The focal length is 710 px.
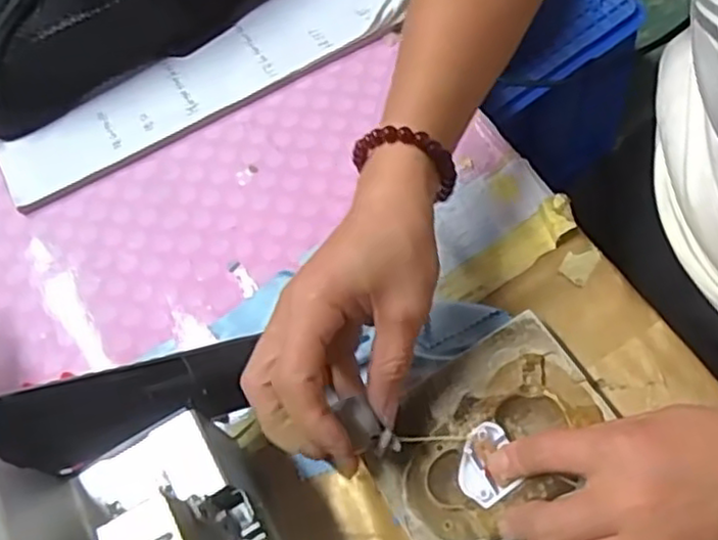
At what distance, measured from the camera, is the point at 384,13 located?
0.504 meters

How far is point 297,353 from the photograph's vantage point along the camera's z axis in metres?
0.295

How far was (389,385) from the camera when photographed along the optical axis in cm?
32.0

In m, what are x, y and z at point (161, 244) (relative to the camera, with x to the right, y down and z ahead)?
(-0.121, -0.017, 0.468)

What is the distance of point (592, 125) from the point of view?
116.7 centimetres

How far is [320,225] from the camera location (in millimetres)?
449

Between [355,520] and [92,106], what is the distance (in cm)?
34.2

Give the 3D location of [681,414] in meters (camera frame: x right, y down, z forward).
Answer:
(0.134, 0.060, 0.284)

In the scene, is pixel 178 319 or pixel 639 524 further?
pixel 178 319

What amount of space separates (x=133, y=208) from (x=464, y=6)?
257 mm

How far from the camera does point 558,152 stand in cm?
117.8

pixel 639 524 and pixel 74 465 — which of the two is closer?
pixel 639 524

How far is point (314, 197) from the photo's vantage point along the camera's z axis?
458 millimetres

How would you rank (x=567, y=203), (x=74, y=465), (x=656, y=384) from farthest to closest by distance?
(x=567, y=203) > (x=656, y=384) > (x=74, y=465)

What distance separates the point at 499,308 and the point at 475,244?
4.5cm

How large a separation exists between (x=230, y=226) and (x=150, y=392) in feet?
0.483

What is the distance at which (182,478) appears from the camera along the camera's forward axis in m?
0.313

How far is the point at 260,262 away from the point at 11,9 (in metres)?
0.227

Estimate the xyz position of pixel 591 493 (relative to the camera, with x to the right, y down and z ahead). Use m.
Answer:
(0.095, 0.090, 0.283)

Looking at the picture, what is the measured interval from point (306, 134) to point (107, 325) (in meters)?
0.171

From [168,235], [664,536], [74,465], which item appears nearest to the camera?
[664,536]

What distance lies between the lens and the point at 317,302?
301mm
